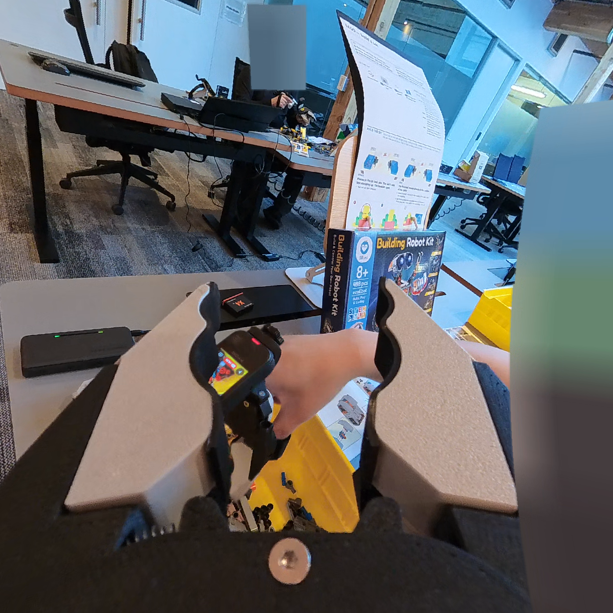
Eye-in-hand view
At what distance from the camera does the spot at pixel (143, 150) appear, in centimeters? 229 centimeters or so.
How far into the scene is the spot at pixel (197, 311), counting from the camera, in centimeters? Looks like 11 centimeters.
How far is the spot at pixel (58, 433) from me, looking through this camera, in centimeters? I'd estimate 7 centimeters.
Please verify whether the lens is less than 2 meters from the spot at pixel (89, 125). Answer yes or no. Yes.
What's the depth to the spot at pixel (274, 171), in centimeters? The spot at pixel (274, 171) sits about 212 centimeters away.
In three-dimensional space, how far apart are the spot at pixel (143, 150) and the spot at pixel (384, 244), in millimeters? It's about 2226 millimeters.
